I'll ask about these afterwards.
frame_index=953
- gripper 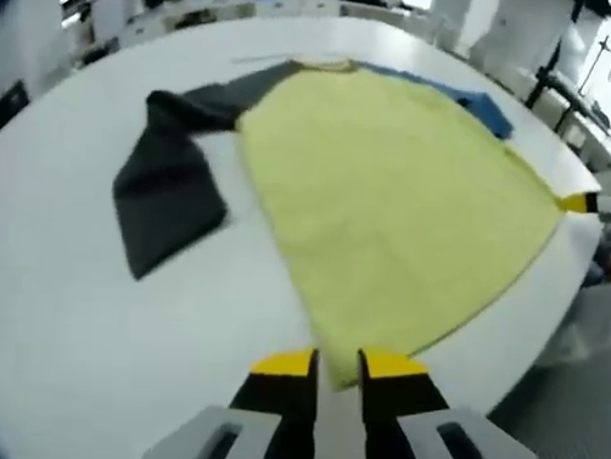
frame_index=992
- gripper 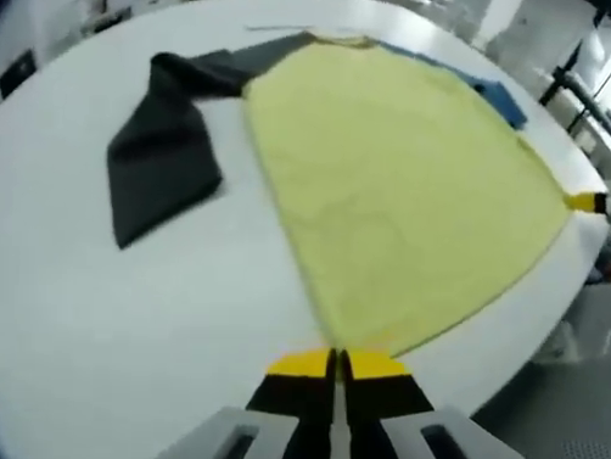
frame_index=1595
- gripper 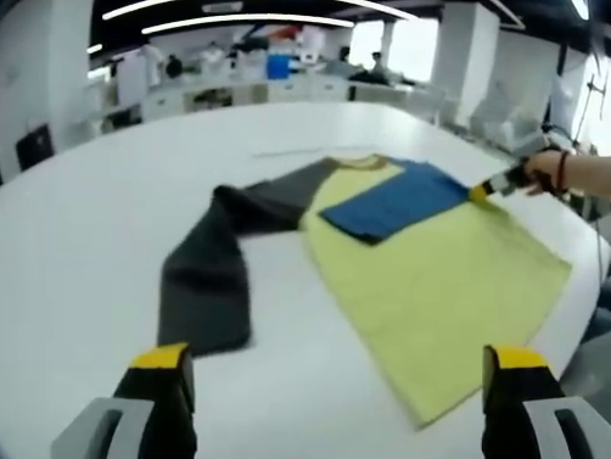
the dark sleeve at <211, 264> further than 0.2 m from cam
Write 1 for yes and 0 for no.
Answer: 1
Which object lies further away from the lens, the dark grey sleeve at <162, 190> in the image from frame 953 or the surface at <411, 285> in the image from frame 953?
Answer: The dark grey sleeve at <162, 190> in the image from frame 953.
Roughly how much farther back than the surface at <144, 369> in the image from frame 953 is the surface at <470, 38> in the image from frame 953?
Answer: 2.362 m.
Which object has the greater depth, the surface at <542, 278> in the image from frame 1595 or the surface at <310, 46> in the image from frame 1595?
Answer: The surface at <310, 46> in the image from frame 1595.
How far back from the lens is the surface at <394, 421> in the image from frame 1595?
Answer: 0.134 m.
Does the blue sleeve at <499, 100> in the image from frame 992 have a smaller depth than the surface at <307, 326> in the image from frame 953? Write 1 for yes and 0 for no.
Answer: 0
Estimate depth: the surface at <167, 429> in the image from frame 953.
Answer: 0.097 m.
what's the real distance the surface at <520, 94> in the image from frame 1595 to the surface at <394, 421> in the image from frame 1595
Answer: 5.001 m.
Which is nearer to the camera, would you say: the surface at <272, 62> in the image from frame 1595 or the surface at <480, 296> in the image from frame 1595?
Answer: The surface at <480, 296> in the image from frame 1595.
